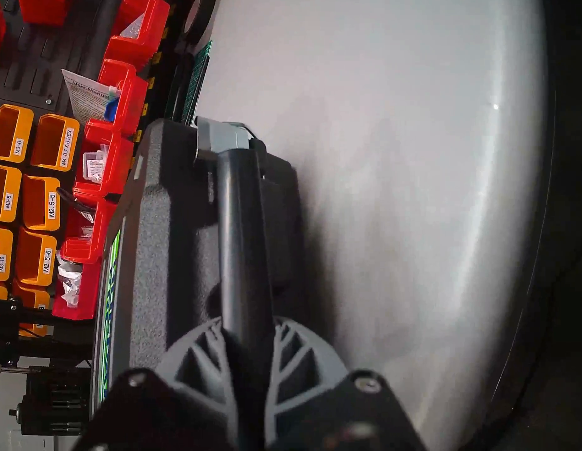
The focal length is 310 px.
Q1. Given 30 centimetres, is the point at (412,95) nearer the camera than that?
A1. yes

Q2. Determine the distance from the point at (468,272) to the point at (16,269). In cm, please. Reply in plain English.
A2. In the real scene, the point at (468,272) and the point at (16,269) are separated by 63.1 centimetres, point to point.

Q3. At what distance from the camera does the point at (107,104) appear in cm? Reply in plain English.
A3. By my estimate, the point at (107,104) is 42.7 centimetres from the camera.

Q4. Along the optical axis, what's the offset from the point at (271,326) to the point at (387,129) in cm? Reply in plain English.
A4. Seen from the camera, the point at (387,129) lies further off than the point at (271,326) by about 6.6 centimetres.

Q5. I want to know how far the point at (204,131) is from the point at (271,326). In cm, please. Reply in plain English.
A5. The segment joining the point at (204,131) and the point at (271,326) has a length of 10.7 centimetres.

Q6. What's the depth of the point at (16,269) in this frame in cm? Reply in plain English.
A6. The image puts the point at (16,269) at a depth of 43.6 centimetres.

